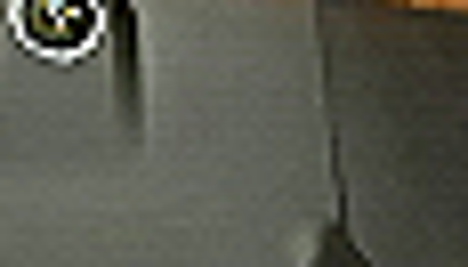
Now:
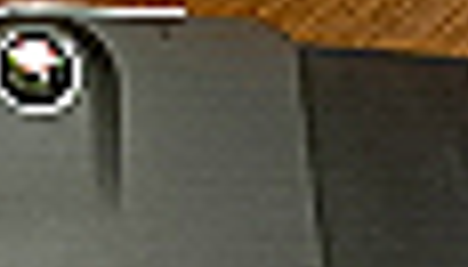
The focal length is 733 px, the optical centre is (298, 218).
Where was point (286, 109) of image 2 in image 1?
[305, 58]
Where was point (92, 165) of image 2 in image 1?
[115, 111]
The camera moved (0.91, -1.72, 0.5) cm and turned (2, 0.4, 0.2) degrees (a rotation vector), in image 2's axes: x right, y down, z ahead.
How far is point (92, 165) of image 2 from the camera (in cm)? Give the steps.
Match in image 1: (115, 111)
Lens distortion: small
With the camera's turn undone = (115, 111) rotated by (-2, -0.4, -0.2) degrees = (110, 137)
Parallax in y = 137 - 165 = -28 px
Pixels from centre = 137 - 218 = -81 px
Depth = (focal length * move down - pixels from centre * move ahead) / parallax = (733 * (-1.72) - (-81) * 0.5) / (-28) = (-1260.76 - (-40.5)) / (-28) = -1220.26 / (-28) = 43.6 cm
